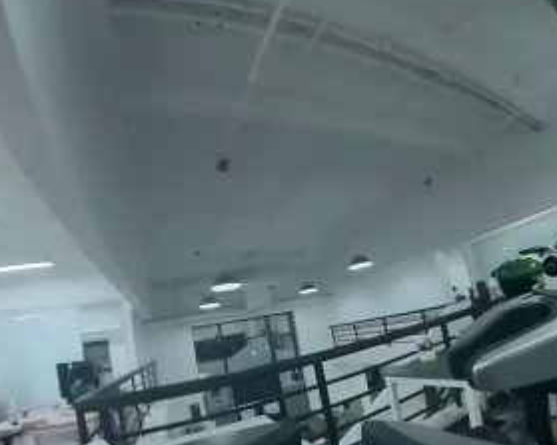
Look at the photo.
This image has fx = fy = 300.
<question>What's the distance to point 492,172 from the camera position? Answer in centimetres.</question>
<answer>I'd estimate 442.4 centimetres.</answer>
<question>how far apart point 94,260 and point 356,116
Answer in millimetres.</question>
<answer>I get 3172 millimetres.</answer>
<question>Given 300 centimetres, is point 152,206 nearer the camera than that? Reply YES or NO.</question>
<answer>NO</answer>
